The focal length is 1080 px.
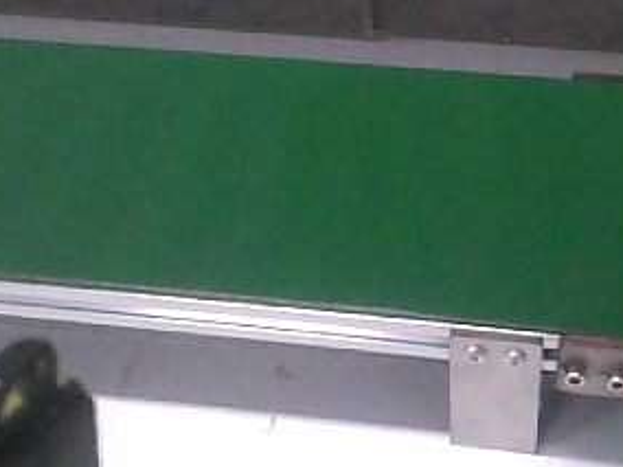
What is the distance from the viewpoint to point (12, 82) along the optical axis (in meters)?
0.51

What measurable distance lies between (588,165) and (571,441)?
111 mm

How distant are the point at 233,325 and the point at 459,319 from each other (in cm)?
8.5

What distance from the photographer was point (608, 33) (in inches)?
20.24

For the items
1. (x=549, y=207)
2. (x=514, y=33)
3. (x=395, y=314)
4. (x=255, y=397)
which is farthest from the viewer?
(x=514, y=33)

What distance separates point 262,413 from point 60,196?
0.12m

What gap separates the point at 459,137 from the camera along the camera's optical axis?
18.08 inches

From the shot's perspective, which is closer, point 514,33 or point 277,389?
point 277,389

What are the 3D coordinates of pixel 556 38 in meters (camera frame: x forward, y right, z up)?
(0.523, 0.121, 0.096)

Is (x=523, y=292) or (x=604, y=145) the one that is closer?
(x=523, y=292)

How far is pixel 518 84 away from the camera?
47.9cm

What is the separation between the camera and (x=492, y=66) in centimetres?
54.5

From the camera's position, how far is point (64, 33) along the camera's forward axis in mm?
584

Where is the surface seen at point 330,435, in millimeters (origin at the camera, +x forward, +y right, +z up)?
(447, 8, -80)

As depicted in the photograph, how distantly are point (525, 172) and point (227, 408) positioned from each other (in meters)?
0.16

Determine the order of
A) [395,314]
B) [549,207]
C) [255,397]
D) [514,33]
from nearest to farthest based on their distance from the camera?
[395,314], [549,207], [255,397], [514,33]

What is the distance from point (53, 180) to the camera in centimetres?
46.0

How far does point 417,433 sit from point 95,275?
0.465 ft

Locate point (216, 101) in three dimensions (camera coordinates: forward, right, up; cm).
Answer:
(48.8, -4.3, 5.9)

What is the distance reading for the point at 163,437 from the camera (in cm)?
45.4

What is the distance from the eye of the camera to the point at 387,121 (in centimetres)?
47.0

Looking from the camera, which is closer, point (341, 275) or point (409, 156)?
point (341, 275)

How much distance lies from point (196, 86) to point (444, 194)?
0.13m
